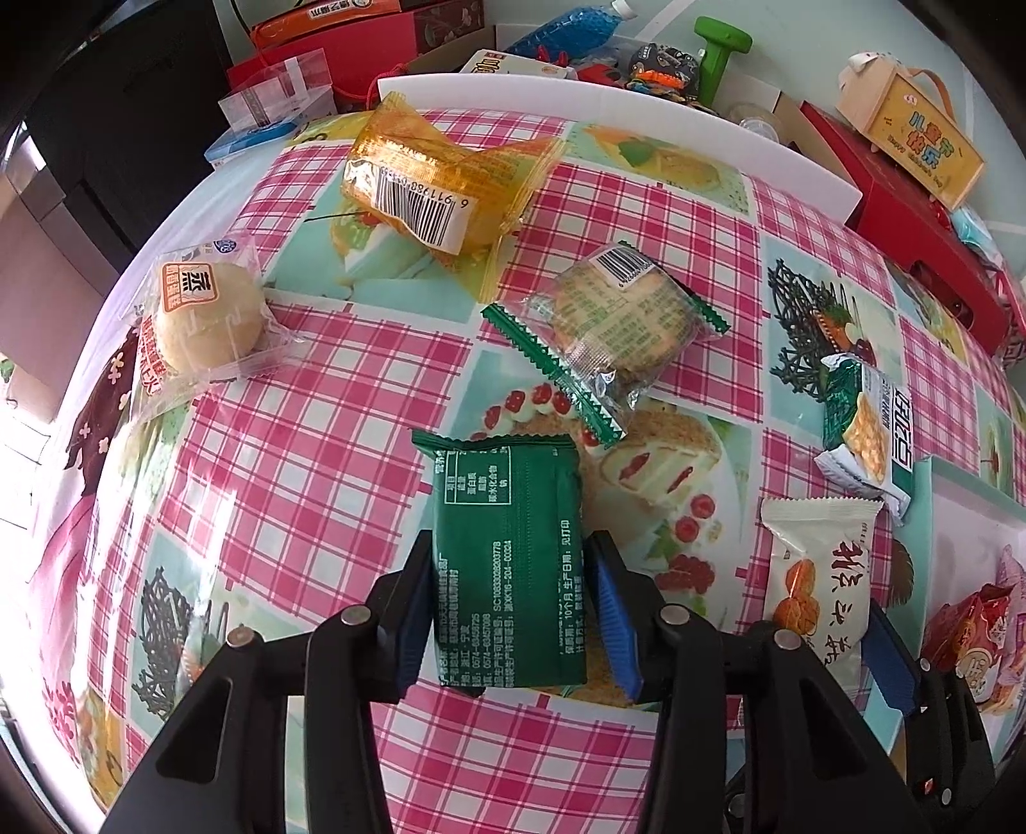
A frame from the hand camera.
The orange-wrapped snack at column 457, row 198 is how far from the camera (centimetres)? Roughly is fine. Approximately 12 centimetres
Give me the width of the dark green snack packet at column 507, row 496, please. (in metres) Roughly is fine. Approximately 0.04 metres
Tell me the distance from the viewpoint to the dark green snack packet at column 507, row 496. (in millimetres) Approximately 109 millimetres
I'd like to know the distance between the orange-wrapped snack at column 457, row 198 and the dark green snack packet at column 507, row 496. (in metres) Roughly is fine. Approximately 0.11 metres
